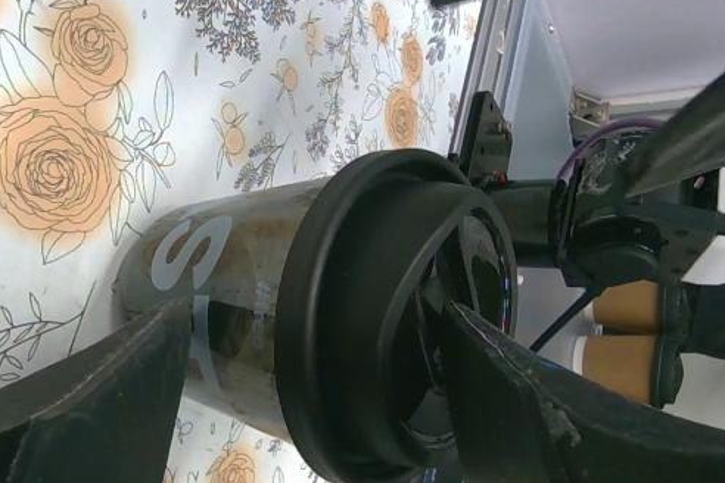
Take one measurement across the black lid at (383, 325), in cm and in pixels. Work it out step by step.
Real size ≈ 8.8 cm
Opposite edges: (318, 473), (454, 166)
Size in pixels = sqrt((454 - 318)^2 + (473 - 166)^2) = 336 px
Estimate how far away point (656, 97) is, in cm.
65.8
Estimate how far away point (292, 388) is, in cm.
12.1
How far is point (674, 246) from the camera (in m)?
0.324
